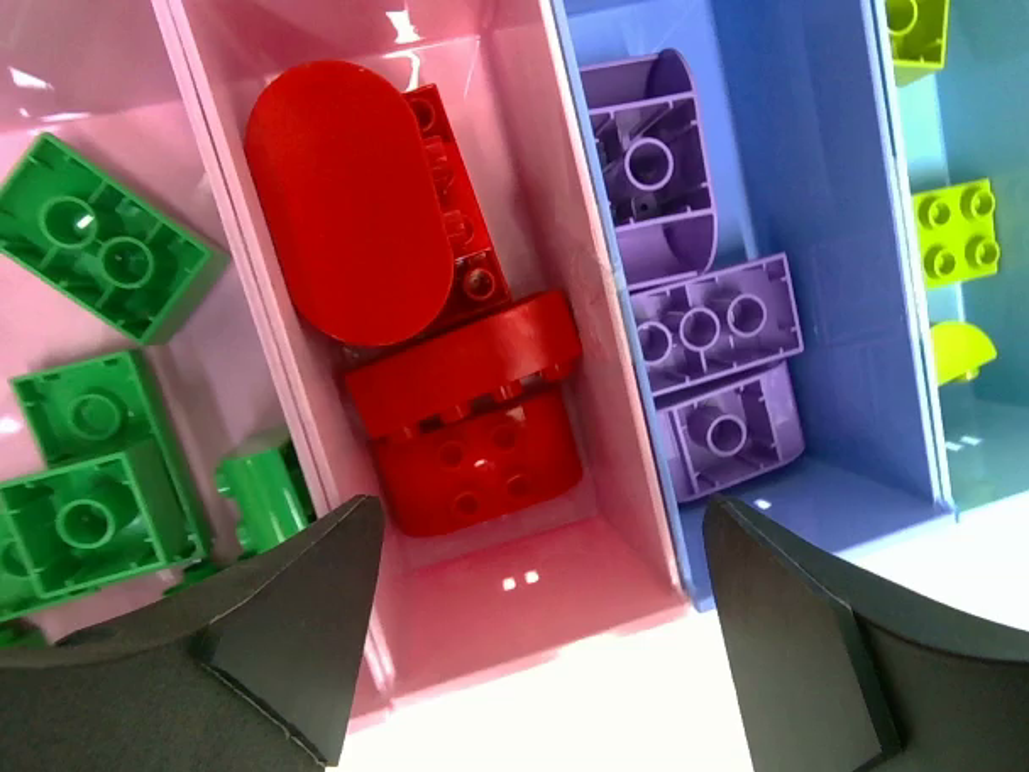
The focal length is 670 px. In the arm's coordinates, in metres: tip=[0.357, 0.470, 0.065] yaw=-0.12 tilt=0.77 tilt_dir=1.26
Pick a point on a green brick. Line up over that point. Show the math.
Green brick: pixel (77, 227)
Spot straight below the gripper: (513, 472)
Error right in the picture: about -0.112 m
Error up in the picture: about 0.068 m
Picture right, in the arm's axes = (cos(yaw), sin(yaw)) = (cos(-0.12), sin(-0.12)) = (0.993, -0.120)
Picture up, in the arm's axes = (-sin(yaw), cos(yaw)) = (0.120, 0.993)
Move = error right * picture right + error up * picture up = -0.112 * (0.993, -0.120) + 0.068 * (0.120, 0.993) = (-0.103, 0.081) m
Goal = tip + move = (0.357, 0.470) + (-0.103, 0.081) = (0.254, 0.551) m
Distance to move = sqrt((-0.103)^2 + 0.081^2) = 0.131 m
Already lined up (within 0.02 m)? 0.131 >= 0.02, so no
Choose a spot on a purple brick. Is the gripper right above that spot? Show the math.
Purple brick: pixel (723, 322)
Spot straight below the gripper: (513, 472)
Error right in the picture: about 0.066 m
Error up in the picture: about 0.044 m
Picture right, in the arm's axes = (cos(yaw), sin(yaw)) = (cos(-0.12), sin(-0.12)) = (0.993, -0.120)
Picture up, in the arm's axes = (-sin(yaw), cos(yaw)) = (0.120, 0.993)
Move = error right * picture right + error up * picture up = 0.066 * (0.993, -0.120) + 0.044 * (0.120, 0.993) = (0.071, 0.036) m
Goal = tip + move = (0.357, 0.470) + (0.071, 0.036) = (0.428, 0.506) m
Distance to move = sqrt(0.071^2 + 0.036^2) = 0.080 m
Lined up (within 0.02 m)? 0.080 >= 0.02, so no
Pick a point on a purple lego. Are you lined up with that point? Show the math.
Purple lego: pixel (674, 236)
Spot straight below the gripper: (513, 472)
Error right in the picture: about 0.044 m
Error up in the picture: about 0.067 m
Picture right, in the arm's axes = (cos(yaw), sin(yaw)) = (cos(-0.12), sin(-0.12)) = (0.993, -0.120)
Picture up, in the arm's axes = (-sin(yaw), cos(yaw)) = (0.120, 0.993)
Move = error right * picture right + error up * picture up = 0.044 * (0.993, -0.120) + 0.067 * (0.120, 0.993) = (0.052, 0.061) m
Goal = tip + move = (0.357, 0.470) + (0.052, 0.061) = (0.409, 0.531) m
Distance to move = sqrt(0.052^2 + 0.061^2) = 0.080 m
Lined up (within 0.02 m)? 0.080 >= 0.02, so no
